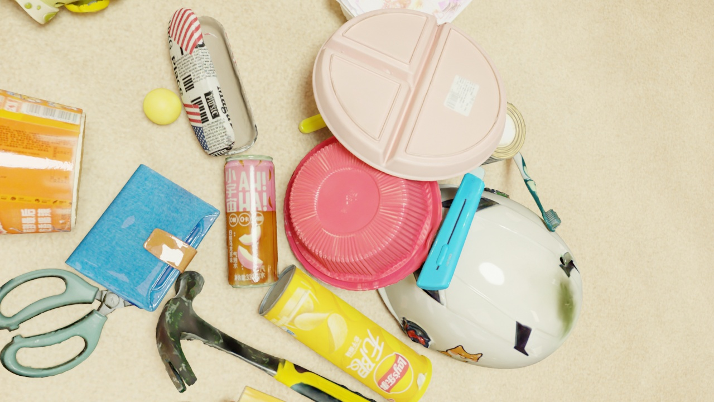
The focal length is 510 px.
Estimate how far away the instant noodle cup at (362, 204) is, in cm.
57.5
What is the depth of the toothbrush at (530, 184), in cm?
66.7
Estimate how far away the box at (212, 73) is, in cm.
56.6
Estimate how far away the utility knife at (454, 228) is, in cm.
56.6
